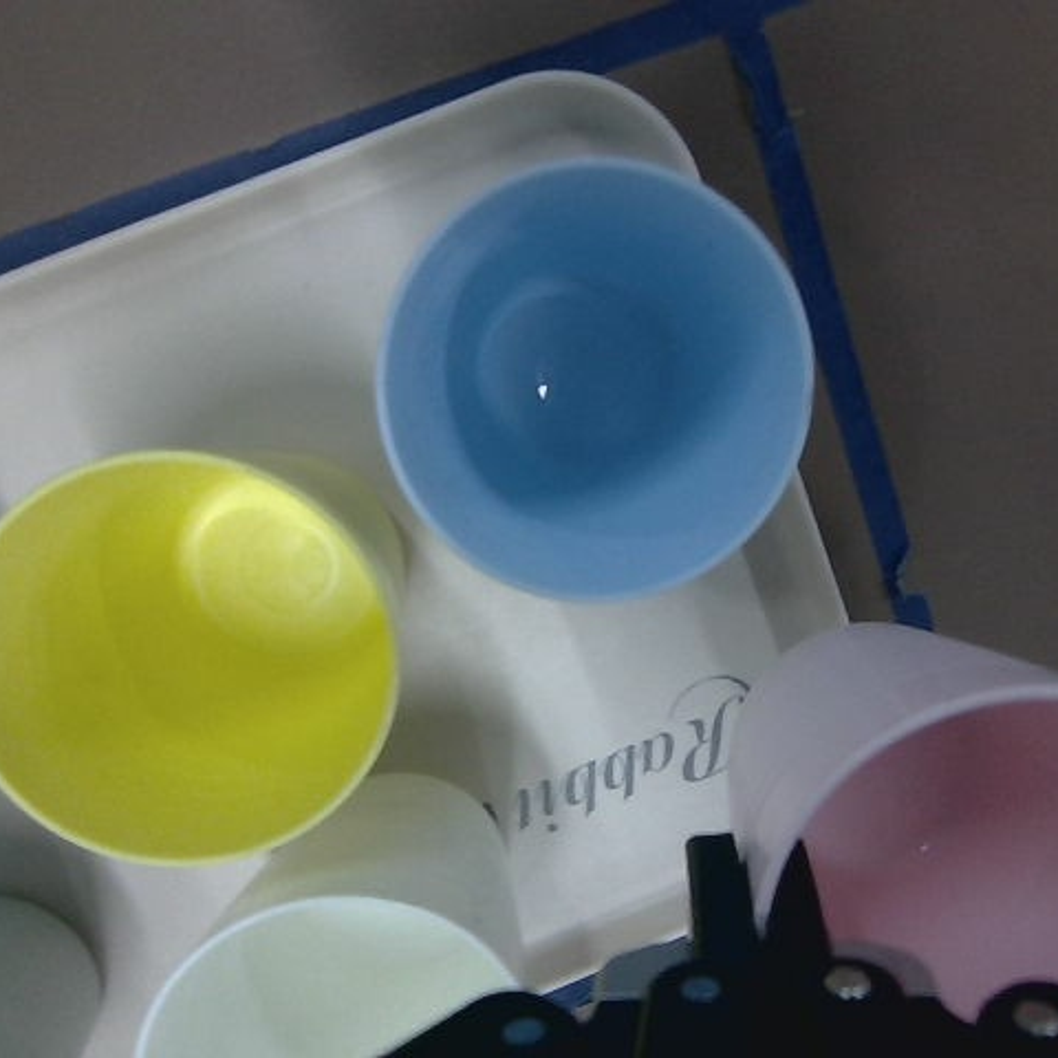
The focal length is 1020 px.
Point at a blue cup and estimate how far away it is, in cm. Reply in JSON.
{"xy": [594, 386], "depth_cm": 25.2}
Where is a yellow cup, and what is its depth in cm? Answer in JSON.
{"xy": [177, 662], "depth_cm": 22.3}
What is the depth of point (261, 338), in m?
0.245
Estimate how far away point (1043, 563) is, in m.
0.286
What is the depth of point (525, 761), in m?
0.274
